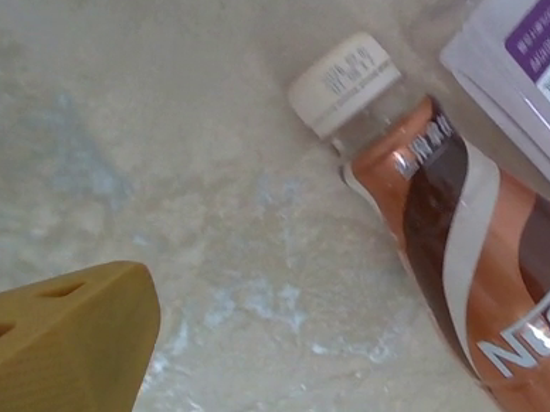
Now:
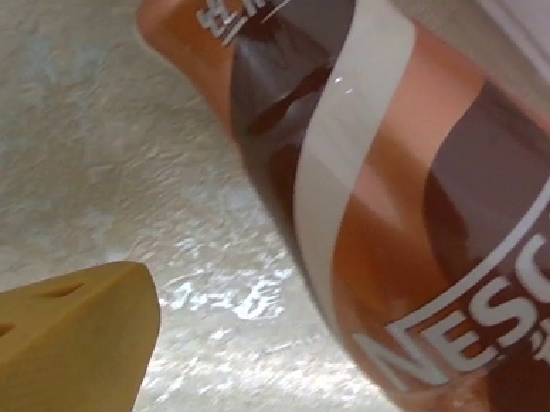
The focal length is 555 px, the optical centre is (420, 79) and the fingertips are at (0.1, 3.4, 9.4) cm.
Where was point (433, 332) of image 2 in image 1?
[527, 333]
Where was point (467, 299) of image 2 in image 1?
[545, 312]
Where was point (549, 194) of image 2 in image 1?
out of view
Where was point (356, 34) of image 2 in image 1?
[471, 171]
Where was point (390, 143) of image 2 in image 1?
[495, 234]
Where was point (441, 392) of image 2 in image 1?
[526, 375]
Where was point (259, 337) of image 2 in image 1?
[384, 375]
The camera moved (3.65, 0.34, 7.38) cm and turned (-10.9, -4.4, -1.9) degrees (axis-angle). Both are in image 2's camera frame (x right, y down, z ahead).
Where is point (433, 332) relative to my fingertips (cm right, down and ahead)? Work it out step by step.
Match in image 1: (527, 333)
Lens distortion: small
Corrected for the turn = (527, 333) rotated by (10.9, 4.4, 1.9) degrees = (557, 221)
Disparity in x = 557 − 433 = 124 px
Pixels from centre = 557 − 420 = 137 px
Depth = (focal length × move right − pixels from centre × move ahead) / disparity = (555 × 3.65 − 137 × 7.38) / 124 = (2025.75 − 1011.06) / 124 = 1014.69 / 124 = 8.2 cm
Right of the camera = (x − centre x) × depth / focal length = (433 − 420) × 8.2 / 555 = 0.2 cm
Down from the camera = (y − centre y) × depth / focal length = (332 − 79) × 8.2 / 555 = 3.7 cm
Offset = (right, down, depth) − fingertips = (0.2, 3.7, 8.2) − (0.1, 3.4, 9.4) = (0.1, 0.3, -1.2) cm
Between the fingers? yes
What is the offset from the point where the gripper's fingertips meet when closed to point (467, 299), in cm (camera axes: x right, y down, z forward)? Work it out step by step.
Match in image 1: (545, 312)
Lens distortion: small
Corrected for the turn = (545, 312) rotated by (10.9, 4.4, 1.9) degrees = (576, 203)
Disparity in x = 576 − 467 = 109 px
Pixels from centre = 576 − 420 = 156 px
Depth = (focal length × move right − pixels from centre × move ahead) / disparity = (555 × 3.65 − 156 × 7.38) / 109 = (2025.75 − 1151.28) / 109 = 874.47 / 109 = 8.0 cm
Right of the camera = (x − centre x) × depth / focal length = (467 − 420) × 8.0 / 555 = 0.7 cm
Down from the camera = (y − centre y) × depth / focal length = (299 − 79) × 8.0 / 555 = 3.2 cm
Offset = (right, down, depth) − fingertips = (0.7, 3.2, 8.0) − (0.1, 3.4, 9.4) = (0.6, -0.2, -1.4) cm
Between the fingers? yes
